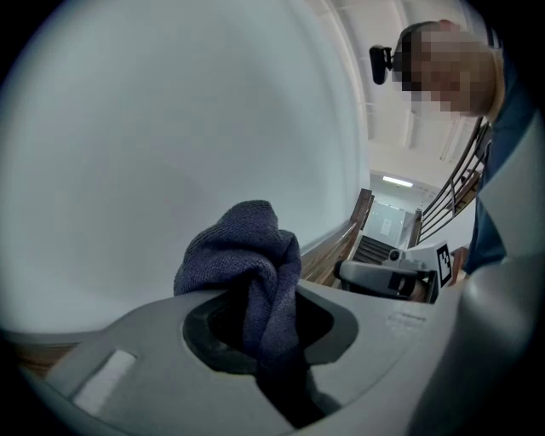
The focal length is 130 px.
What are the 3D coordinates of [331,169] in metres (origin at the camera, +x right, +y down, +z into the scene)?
(0.256, -0.205, 0.512)

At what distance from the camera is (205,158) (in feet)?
0.551

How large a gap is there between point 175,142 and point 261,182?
6.69 inches

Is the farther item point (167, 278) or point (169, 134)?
point (167, 278)

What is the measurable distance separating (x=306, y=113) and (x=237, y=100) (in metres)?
0.210

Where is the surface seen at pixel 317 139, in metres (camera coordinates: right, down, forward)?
(0.141, -0.248, 0.360)

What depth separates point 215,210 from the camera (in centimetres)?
20.7

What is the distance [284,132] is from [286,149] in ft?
0.129

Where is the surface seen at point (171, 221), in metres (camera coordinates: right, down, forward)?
(-0.148, 0.007, 0.160)

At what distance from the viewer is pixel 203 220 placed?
0.198 metres

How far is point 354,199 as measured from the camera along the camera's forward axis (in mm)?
1163

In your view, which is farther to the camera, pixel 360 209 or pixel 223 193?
pixel 360 209

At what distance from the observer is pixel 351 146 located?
2.093 feet

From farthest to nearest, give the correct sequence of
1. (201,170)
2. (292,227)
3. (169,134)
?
(292,227), (201,170), (169,134)

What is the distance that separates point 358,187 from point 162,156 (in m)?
1.517

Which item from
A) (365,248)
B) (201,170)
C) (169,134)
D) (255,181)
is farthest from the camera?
(365,248)

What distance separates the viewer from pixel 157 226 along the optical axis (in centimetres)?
14.6

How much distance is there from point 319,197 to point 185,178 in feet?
1.546

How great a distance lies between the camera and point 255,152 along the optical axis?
22.6cm

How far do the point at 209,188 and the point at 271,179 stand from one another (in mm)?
137

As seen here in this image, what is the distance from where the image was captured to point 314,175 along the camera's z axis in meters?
0.416

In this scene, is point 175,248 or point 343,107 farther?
point 343,107

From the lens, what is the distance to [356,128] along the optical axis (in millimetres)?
641
